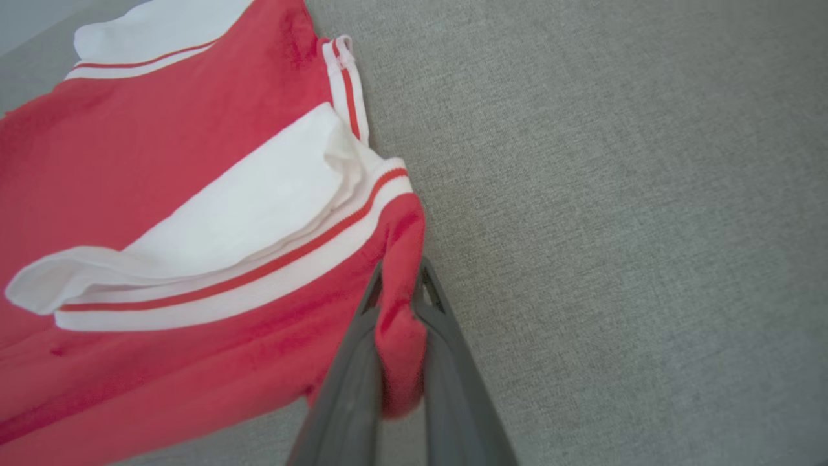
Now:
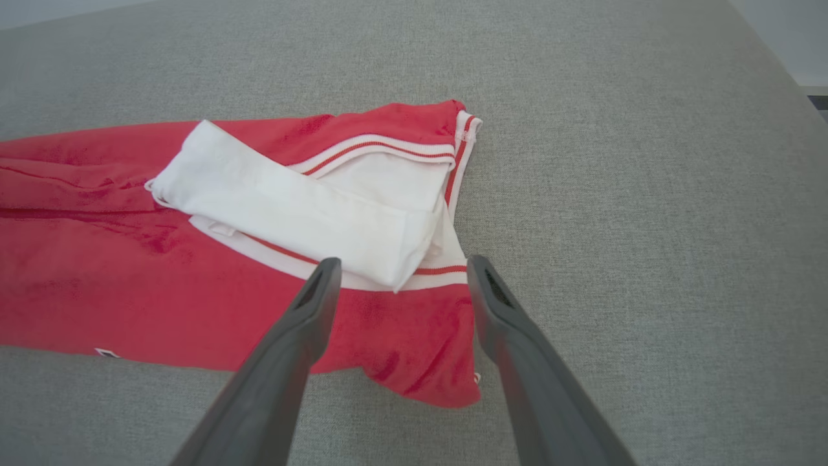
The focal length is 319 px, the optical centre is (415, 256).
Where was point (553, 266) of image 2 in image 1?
[480, 208]
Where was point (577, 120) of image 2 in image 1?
[462, 22]
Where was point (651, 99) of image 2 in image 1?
out of view
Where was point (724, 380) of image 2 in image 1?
[724, 275]
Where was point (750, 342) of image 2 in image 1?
[742, 218]
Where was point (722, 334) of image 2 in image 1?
[706, 221]
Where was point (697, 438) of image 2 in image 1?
[710, 357]
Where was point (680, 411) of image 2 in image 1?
[680, 332]
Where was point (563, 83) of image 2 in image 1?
out of view
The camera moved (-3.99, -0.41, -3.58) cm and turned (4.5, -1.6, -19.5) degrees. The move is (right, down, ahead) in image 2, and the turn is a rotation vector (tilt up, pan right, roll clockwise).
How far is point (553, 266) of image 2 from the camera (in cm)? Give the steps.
Same point in image 1: (480, 208)
Lens distortion: small
Without the rotation = (480, 208) rotated by (-4.5, 1.6, 19.5) degrees = (497, 259)
Parallax in x = 497 - 553 = -56 px
Pixels from centre = 497 - 415 = 82 px
Depth = (focal length * move right - pixels from centre * move ahead) / parallax = (319 * (-3.99) - 82 * (-3.58)) / (-56) = (-1272.81 - (-293.56)) / (-56) = -979.25 / (-56) = 17.5 cm
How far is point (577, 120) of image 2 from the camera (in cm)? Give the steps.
Same point in image 1: (462, 22)
Lens distortion: small
Without the rotation = (462, 22) rotated by (-4.5, 1.6, 19.5) degrees = (537, 85)
Parallax in x = 537 - 577 = -40 px
Pixels from centre = 537 - 415 = 122 px
Depth = (focal length * move right - pixels from centre * move ahead) / parallax = (319 * (-3.99) - 122 * (-3.58)) / (-40) = (-1272.81 - (-436.76)) / (-40) = -836.05 / (-40) = 20.9 cm
